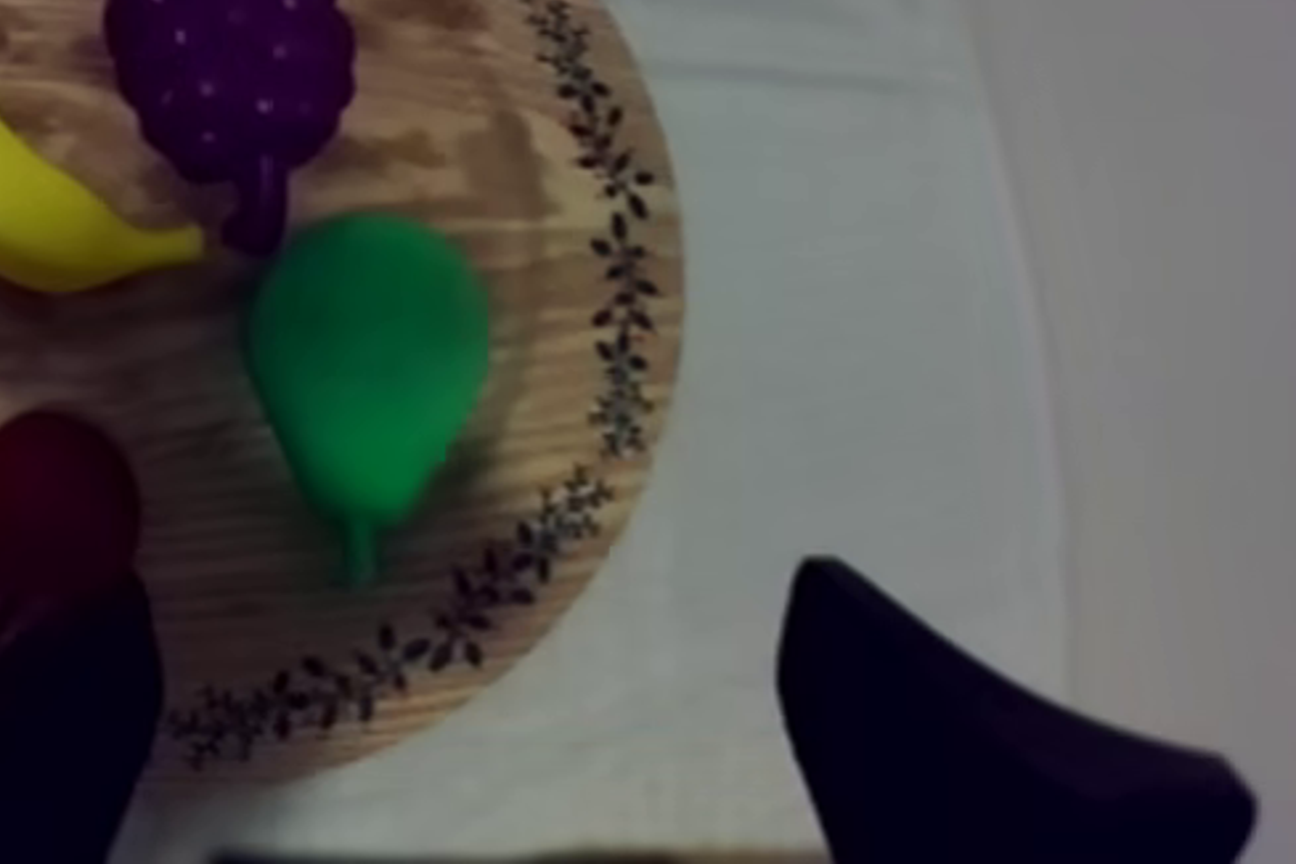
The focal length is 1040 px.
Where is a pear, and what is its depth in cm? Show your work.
Position in the image: (367, 372)
Opposite edges: (293, 467), (439, 234)
Apparent span = √((439 − 293)² + (467 − 234)²) = 275 px
True span ≈ 6.7 cm
Distance from the camera = focal length × true span ÷ apparent span = 1040 × 6.7 ÷ 275 = 25.3 cm
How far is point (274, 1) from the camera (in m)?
0.241
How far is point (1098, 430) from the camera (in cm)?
40.4
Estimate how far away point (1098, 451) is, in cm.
40.5
